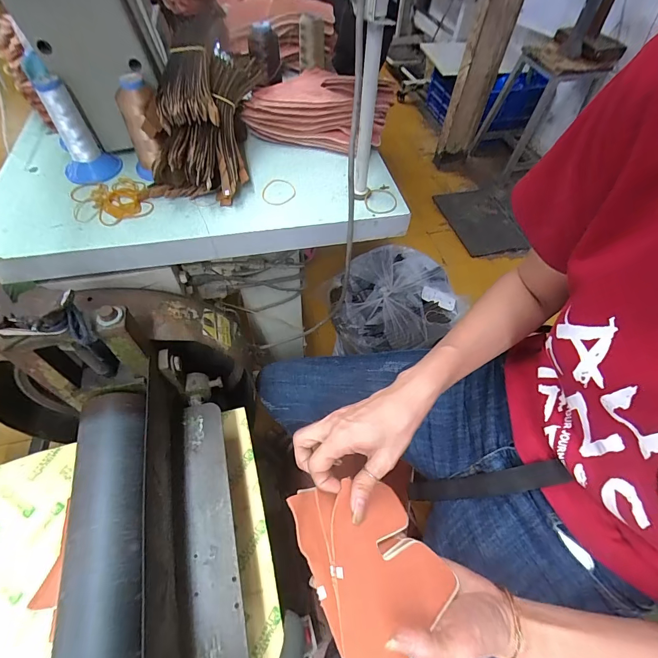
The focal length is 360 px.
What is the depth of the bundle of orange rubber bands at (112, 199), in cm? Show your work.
Endpoints: (73, 211), (147, 195)
Physical span ≈ 9.8 cm
Span in the image = √((147 - 73)² + (211 - 195)²) = 76 px
Depth = focal length × physical span / span in the image = 360 × 9.8 / 76 = 46.4 cm
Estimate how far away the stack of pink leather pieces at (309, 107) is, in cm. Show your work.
Endpoints: (244, 103), (384, 125)
Physical span ≈ 22.2 cm
Span in the image = √((384 - 244)² + (125 - 103)²) = 142 px
Depth = focal length × physical span / span in the image = 360 × 22.2 / 142 = 56.3 cm
